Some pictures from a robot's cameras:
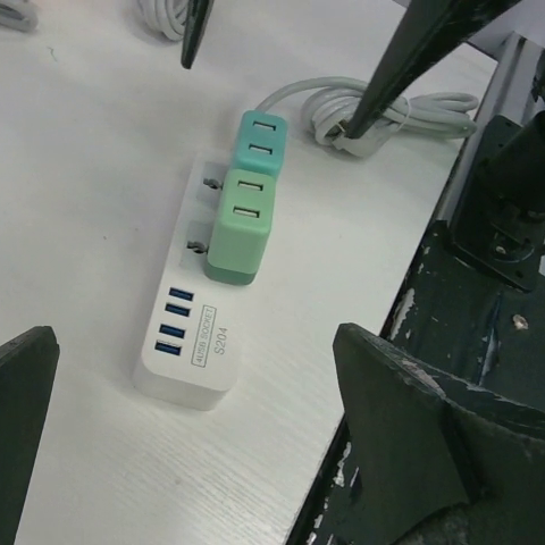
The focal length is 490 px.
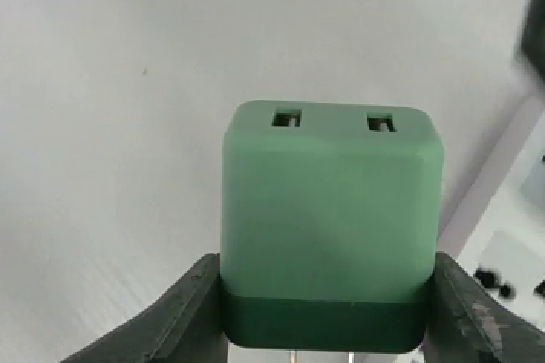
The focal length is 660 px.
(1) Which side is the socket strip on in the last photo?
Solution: right
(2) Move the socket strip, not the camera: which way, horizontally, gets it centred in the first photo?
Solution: right
